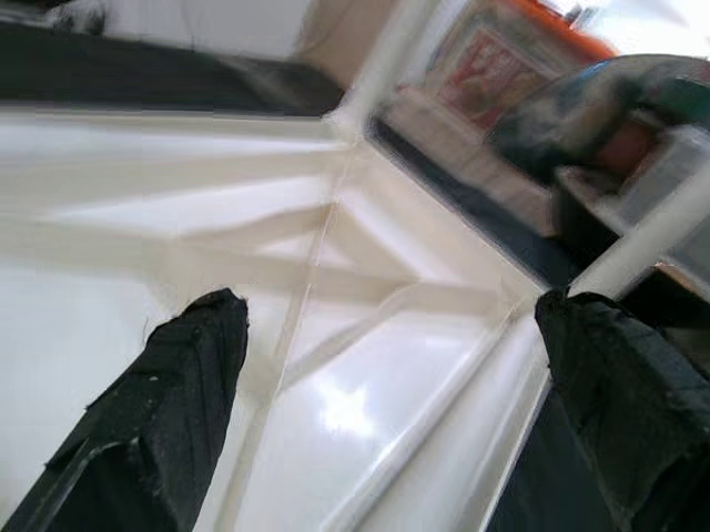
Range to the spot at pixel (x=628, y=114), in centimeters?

about 84.7 cm

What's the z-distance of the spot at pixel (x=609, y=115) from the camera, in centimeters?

about 85.3 cm

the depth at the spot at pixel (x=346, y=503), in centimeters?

about 18.0 cm

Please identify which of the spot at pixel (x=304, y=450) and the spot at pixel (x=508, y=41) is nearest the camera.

the spot at pixel (x=304, y=450)

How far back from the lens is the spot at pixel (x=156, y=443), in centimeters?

about 6.1 cm

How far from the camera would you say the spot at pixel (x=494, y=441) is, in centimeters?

about 23.7 cm

